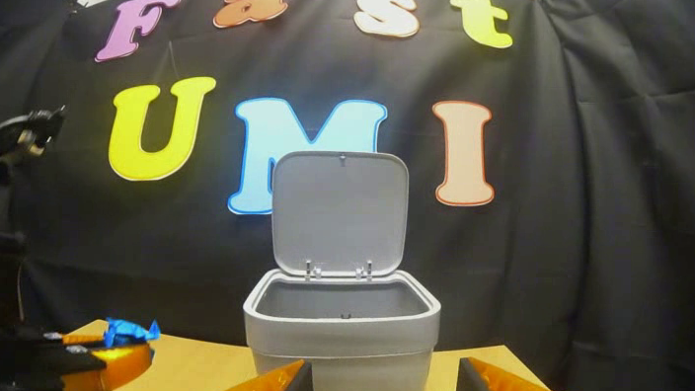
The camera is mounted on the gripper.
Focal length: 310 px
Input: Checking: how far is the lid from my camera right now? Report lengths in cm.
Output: around 42.5 centimeters
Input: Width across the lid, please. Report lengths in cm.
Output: around 19.3 centimeters
